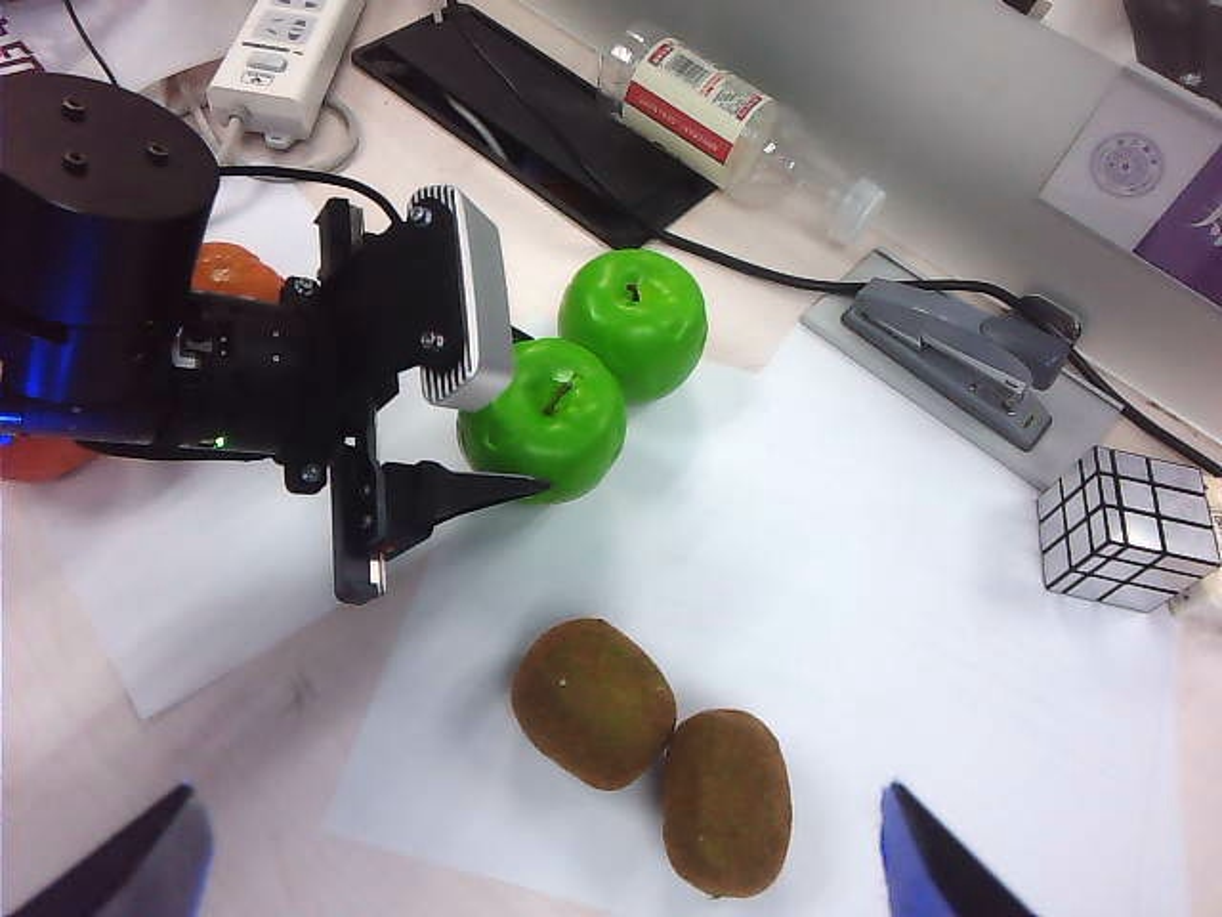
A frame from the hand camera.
> Give me the range from the camera to the grey stapler.
498 mm
> The paper sheet at [816, 558] or the plastic bottle, farther from camera?
The plastic bottle
> What's the depth to the power strip?
537 mm
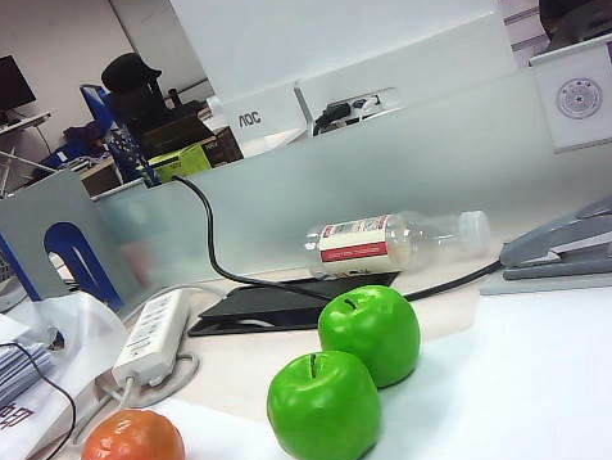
> Give me the range from the camera to the power strip.
630 mm
> The plastic bottle or the grey stapler, farther from camera?
The plastic bottle
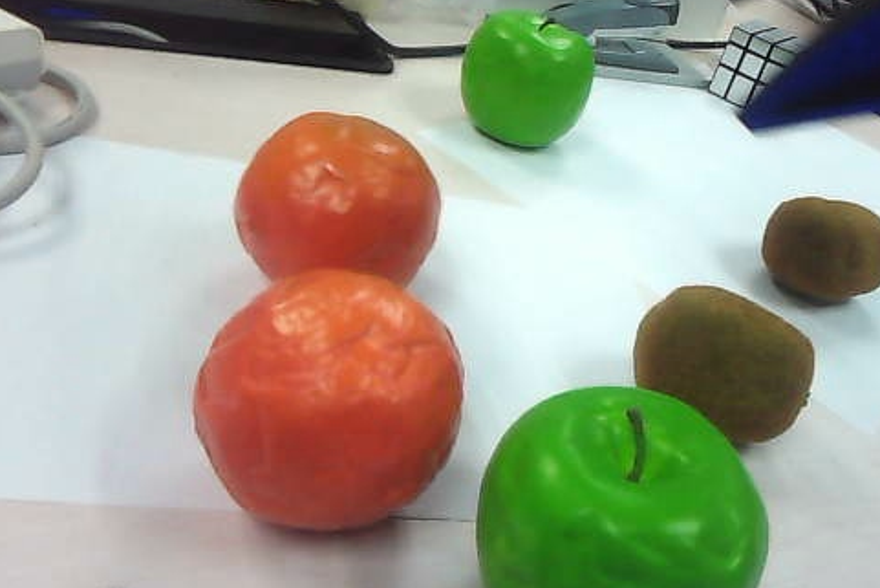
> Give me the range from the camera to the dimpled orange-red orange at [330, 383].
226 mm
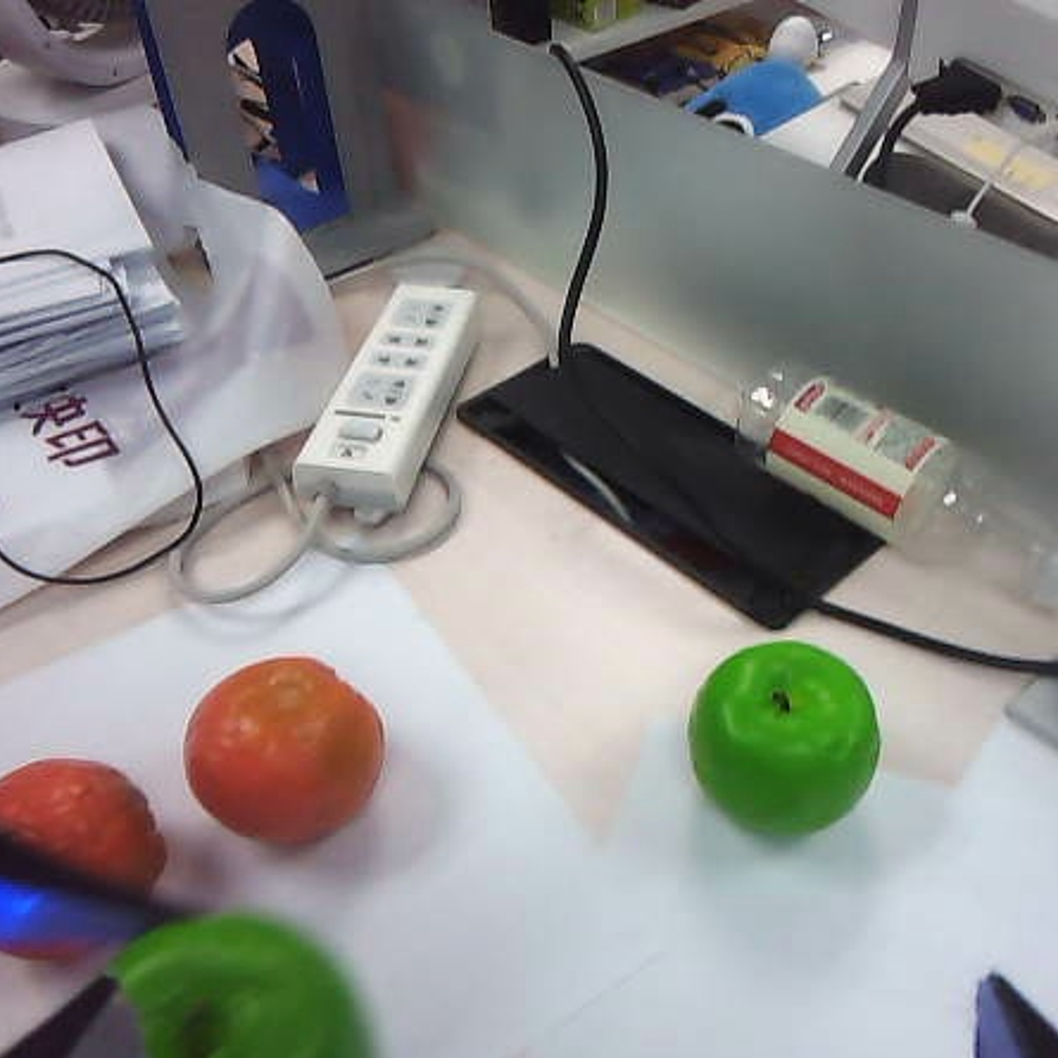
> Give me the range from the camera to the plastic bottle.
570 mm
